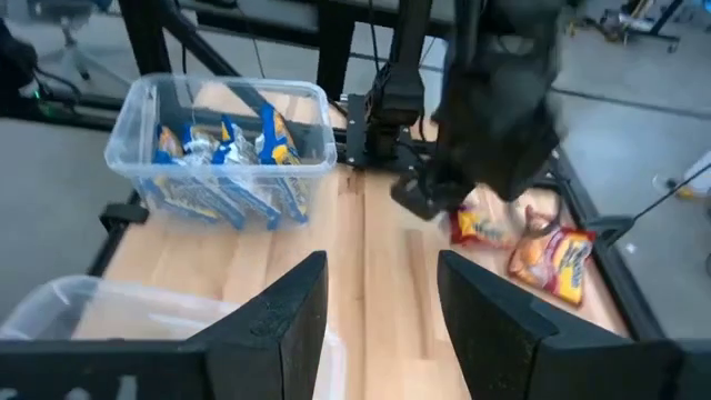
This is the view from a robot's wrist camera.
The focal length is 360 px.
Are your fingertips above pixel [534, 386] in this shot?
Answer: Yes
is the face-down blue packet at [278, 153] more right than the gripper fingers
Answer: No
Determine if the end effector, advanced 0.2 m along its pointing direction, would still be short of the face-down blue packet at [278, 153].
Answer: Yes
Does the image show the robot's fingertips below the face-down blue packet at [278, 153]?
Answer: Yes
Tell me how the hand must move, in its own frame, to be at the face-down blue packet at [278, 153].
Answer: 0.108 m left; 0.050 m down; 0.370 m forward
